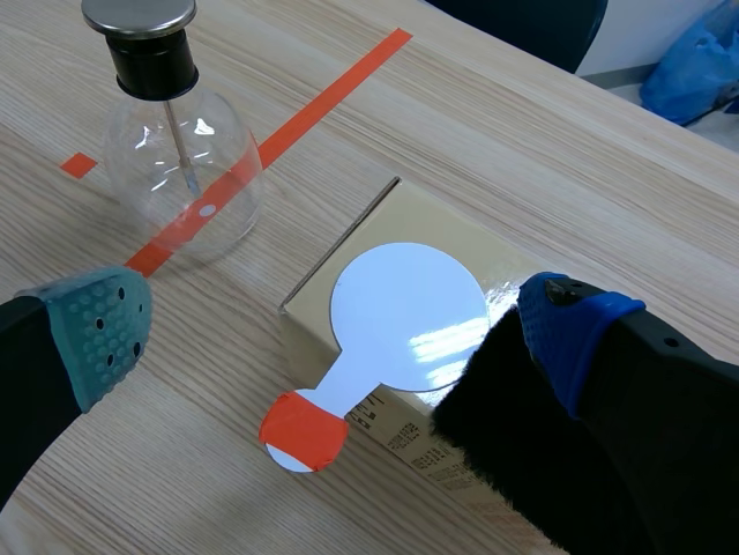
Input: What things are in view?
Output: A clear round bottle with a black neck and metal top, a box, a white paddle-shaped object with an orange-red end, orange-red tape, something black and furry, a blue plastic bag and part of a dark chair.
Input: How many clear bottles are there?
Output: Just one
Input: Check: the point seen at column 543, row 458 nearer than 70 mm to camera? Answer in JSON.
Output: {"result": false}
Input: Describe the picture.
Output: Two gripper fingers reach over a wooden table where a white paddle-shaped object rests on a box, near a clear bottle and orange-red tape.
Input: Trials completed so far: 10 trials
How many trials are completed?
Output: 10 trials
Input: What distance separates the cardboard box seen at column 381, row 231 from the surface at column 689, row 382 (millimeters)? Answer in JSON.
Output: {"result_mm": 163}
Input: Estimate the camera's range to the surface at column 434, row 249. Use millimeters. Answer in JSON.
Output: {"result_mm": 216}
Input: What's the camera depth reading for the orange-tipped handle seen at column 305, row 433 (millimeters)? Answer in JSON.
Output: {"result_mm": 170}
